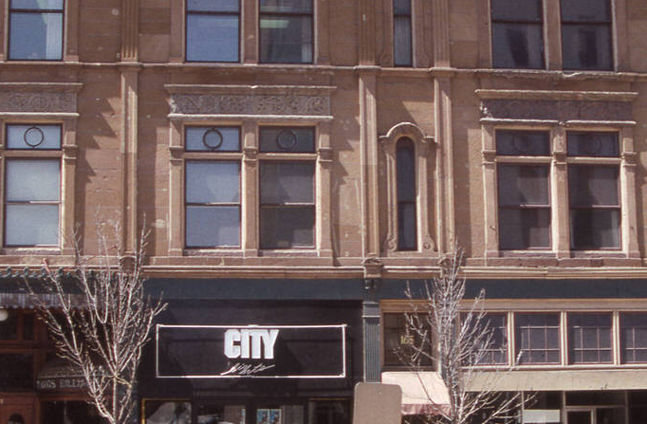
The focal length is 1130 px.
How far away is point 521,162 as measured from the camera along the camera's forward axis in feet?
94.0

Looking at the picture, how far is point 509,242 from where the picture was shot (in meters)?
28.5

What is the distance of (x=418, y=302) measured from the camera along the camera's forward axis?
27.6 metres

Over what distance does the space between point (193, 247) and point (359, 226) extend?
408 cm

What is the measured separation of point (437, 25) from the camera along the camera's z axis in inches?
1117

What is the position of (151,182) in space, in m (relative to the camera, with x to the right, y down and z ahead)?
(-4.16, -0.71, 27.21)

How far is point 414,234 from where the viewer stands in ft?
92.4

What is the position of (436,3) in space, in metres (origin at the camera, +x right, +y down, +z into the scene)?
(2.84, -5.23, 28.45)

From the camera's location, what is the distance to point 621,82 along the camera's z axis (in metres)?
29.1

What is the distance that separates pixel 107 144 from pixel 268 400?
7243 millimetres

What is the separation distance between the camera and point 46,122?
27.1 metres

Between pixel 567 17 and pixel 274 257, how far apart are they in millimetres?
9863

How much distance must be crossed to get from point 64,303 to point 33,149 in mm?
4232

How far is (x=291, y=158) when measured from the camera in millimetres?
27727

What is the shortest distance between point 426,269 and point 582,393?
17.8ft

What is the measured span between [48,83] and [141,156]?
283cm

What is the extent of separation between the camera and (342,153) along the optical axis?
27839 millimetres

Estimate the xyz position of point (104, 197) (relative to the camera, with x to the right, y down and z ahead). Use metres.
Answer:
(-5.25, -0.34, 27.00)
